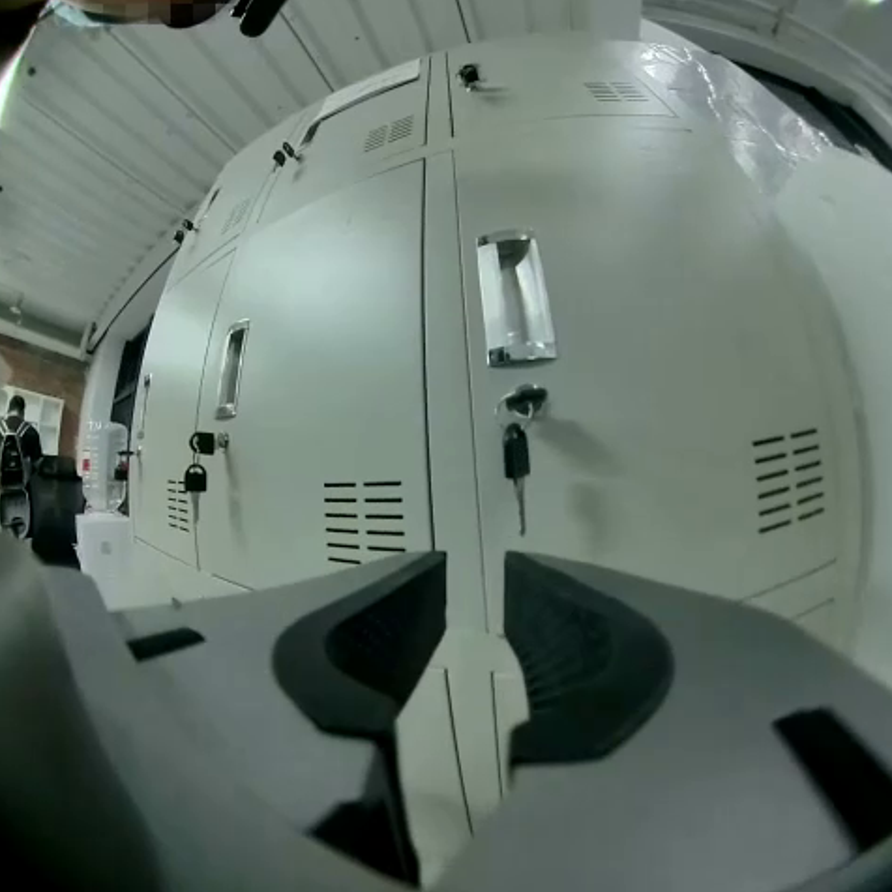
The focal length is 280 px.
The handle at (512,297): how wide (inches)? No need to be exact. Format: JSON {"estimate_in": 2}
Measure how far the locker doors at (662,409) and the key at (516,450) are from each other. Give it in inches. No need to be exact. Format: JSON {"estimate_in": 4}
